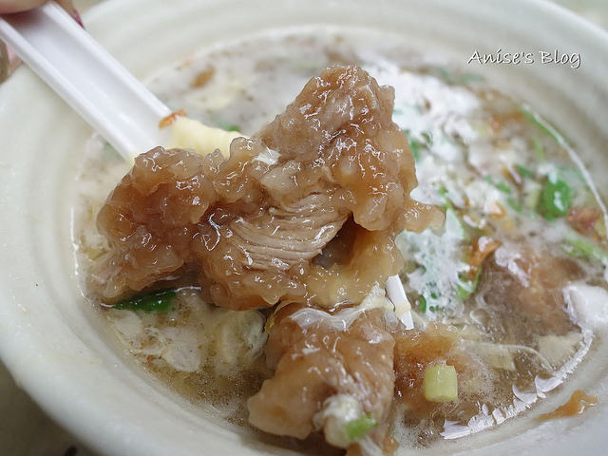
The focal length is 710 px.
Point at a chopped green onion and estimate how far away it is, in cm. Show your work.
Position in the image: (150, 301)
Opposite edges: (113, 306), (176, 296)
Size in pixels = √((176 − 113)² + (306 − 296)²) = 64 px
Real size ≈ 1.2 cm
Distance = focal length × real size ÷ size in pixels = 710 × 1.2 ÷ 64 = 13.3 cm
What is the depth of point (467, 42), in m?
0.190
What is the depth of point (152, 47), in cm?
17.5
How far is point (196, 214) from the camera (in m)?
0.119
